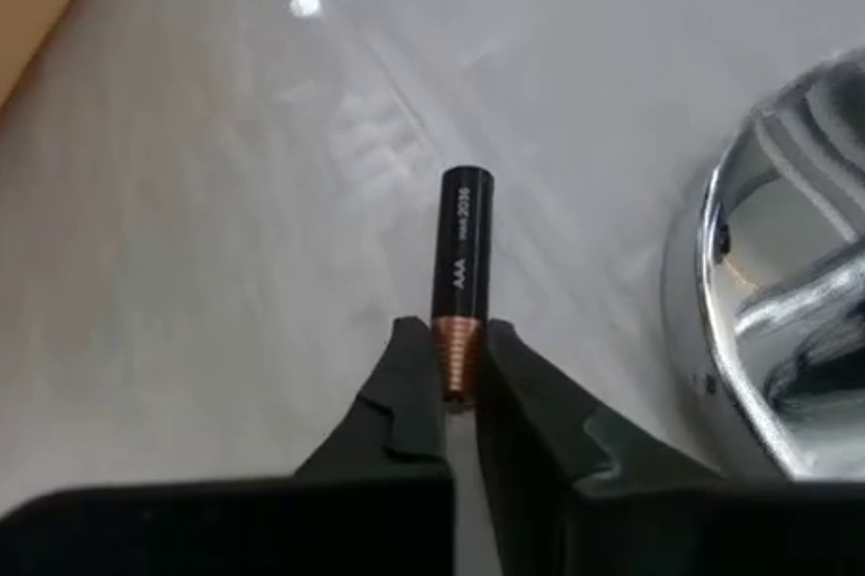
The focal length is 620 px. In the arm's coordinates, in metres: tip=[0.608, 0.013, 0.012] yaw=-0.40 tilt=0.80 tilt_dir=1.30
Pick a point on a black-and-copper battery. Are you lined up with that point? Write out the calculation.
Black-and-copper battery: at (464, 215)
Going straight down, the gripper lands at: (478, 373)
Error right in the image ≈ -0.001 m
Error up in the image ≈ 0.027 m
Image right, in the arm's axes = (cos(yaw), sin(yaw)) = (cos(-0.40), sin(-0.40)) = (0.921, -0.389)
Image up, in the arm's axes = (-sin(yaw), cos(yaw)) = (0.389, 0.921)
Move = error right × image right + error up × image up = -0.001 × (0.921, -0.389) + 0.027 × (0.389, 0.921) = (0.010, 0.025) m
Target = tip + move = (0.608, 0.013) + (0.010, 0.025) = (0.618, 0.038) m
Length of the move = √(0.010² + 0.025²) = 0.027 m
Lined up (within 0.02 m)? 0.027 ≥ 0.02, so no
